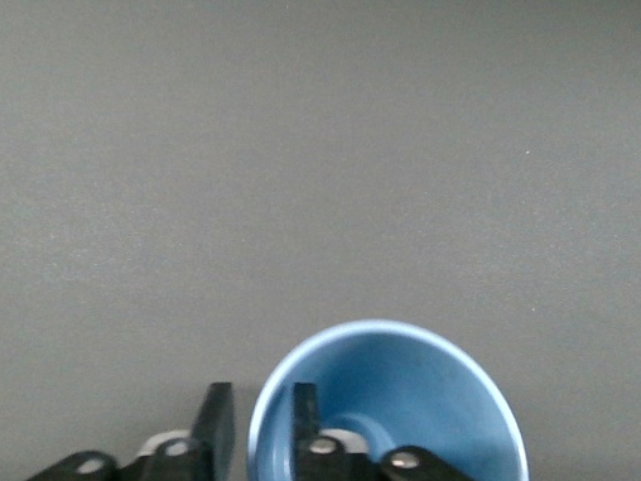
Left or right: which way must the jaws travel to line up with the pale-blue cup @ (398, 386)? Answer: right
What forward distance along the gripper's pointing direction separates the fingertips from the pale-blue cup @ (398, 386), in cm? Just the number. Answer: 3.4
